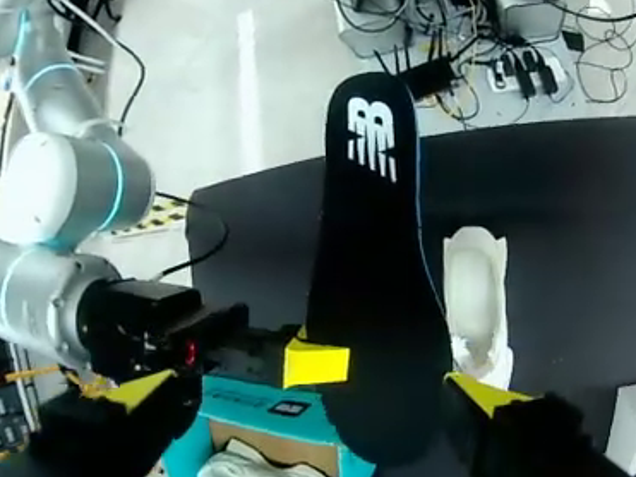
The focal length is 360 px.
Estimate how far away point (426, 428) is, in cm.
20.0
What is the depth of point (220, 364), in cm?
21.4
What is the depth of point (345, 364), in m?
0.211
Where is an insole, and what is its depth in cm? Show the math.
Position in the image: (372, 304)
Opposite edges: (313, 279), (423, 263)
Apparent size = sqrt((423 - 313)^2 + (279 - 263)^2) = 111 px
True size ≈ 6.6 cm
Distance = focal length * true size / apparent size = 360 * 6.6 / 111 = 21.4 cm
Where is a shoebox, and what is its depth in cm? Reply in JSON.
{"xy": [282, 422], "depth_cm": 49.3}
